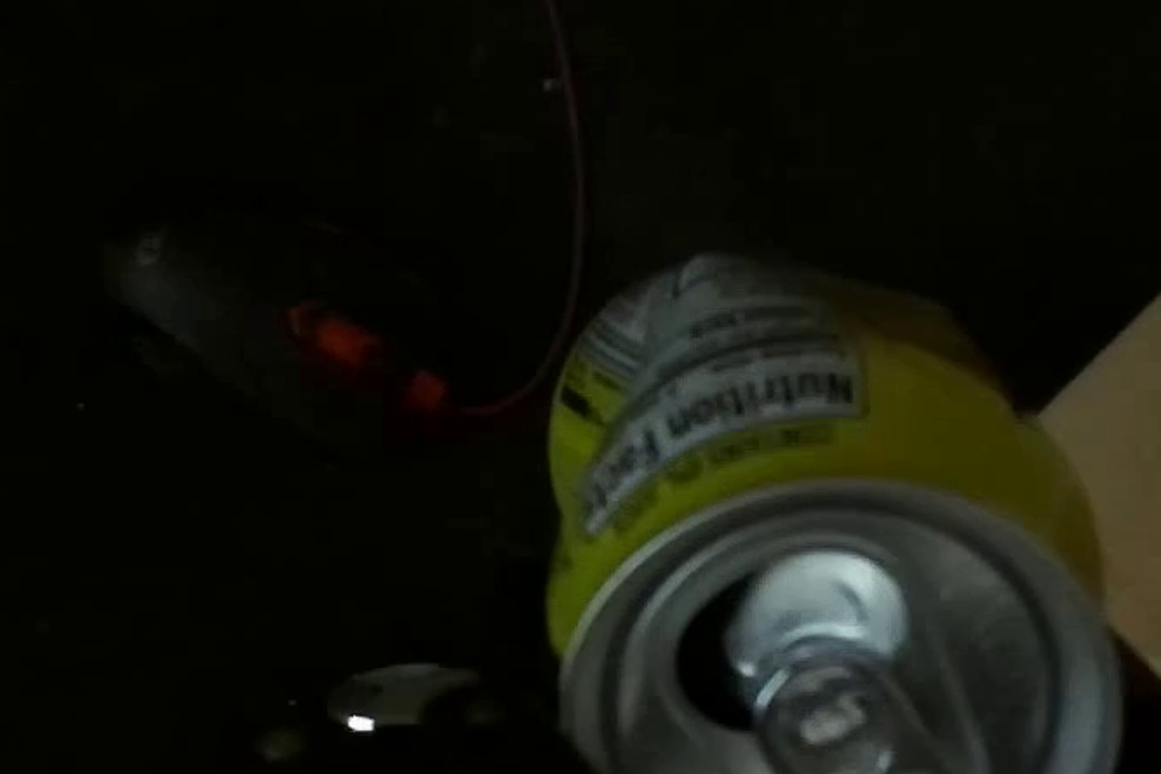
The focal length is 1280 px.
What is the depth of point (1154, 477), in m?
0.50
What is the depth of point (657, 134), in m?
0.45
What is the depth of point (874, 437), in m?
0.13
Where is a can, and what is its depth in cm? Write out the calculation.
Position in the image: (832, 637)
Endpoints: (549, 590), (1095, 590)
Size in the image = 1095 - 549 = 546 px
True size ~ 5.7 cm
Depth = focal length * true size / size in the image = 1280 * 5.7 / 546 = 13.4 cm
